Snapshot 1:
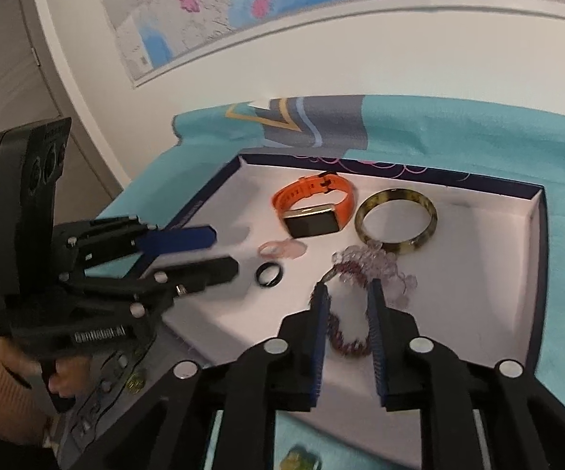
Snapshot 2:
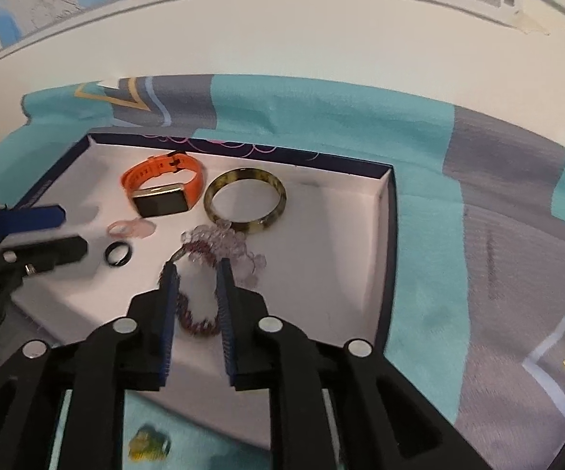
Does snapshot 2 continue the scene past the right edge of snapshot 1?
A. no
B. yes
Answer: B.
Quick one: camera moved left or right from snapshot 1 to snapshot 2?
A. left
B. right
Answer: B.
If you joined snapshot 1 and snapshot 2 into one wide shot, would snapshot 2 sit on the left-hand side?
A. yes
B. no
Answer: B.
